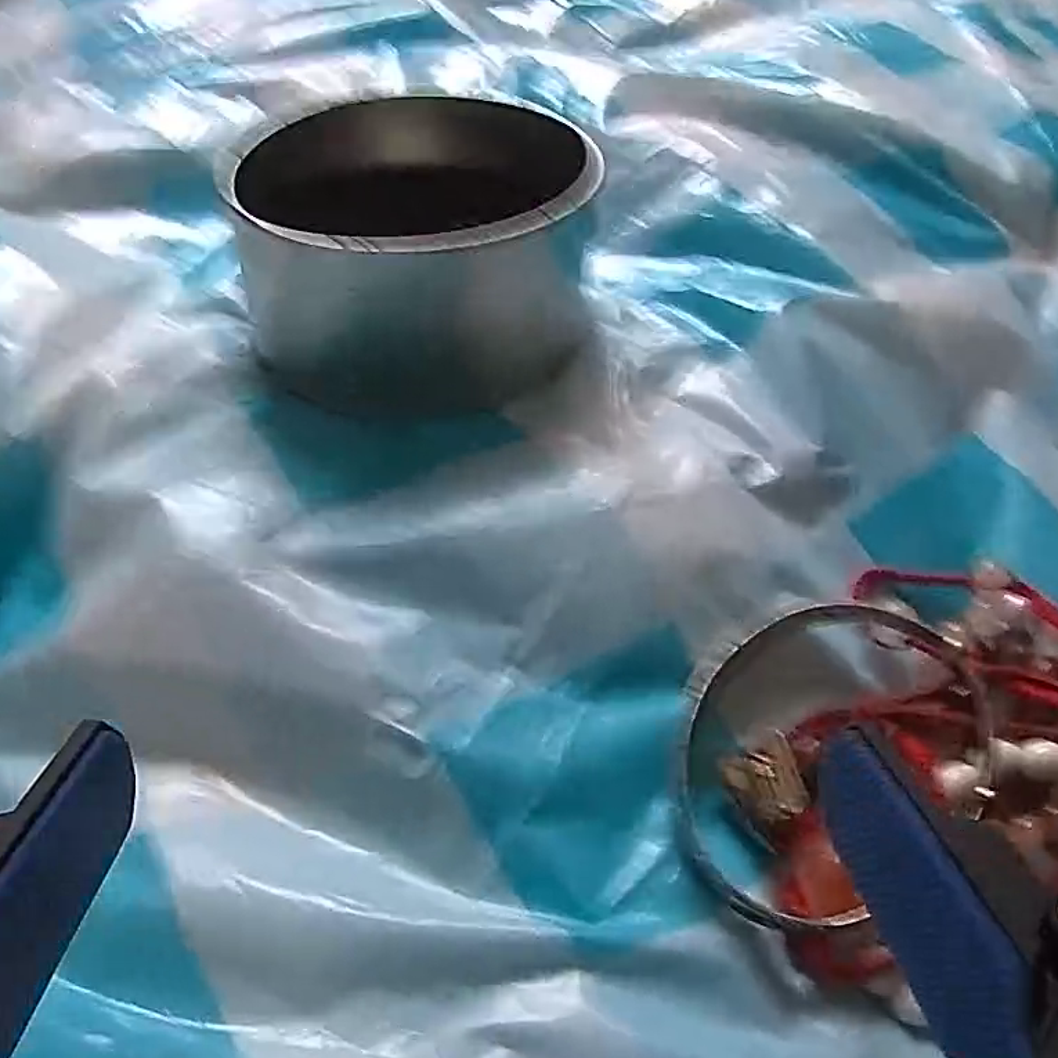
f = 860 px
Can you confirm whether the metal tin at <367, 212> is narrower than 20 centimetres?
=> yes
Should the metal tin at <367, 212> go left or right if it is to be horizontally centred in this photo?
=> right
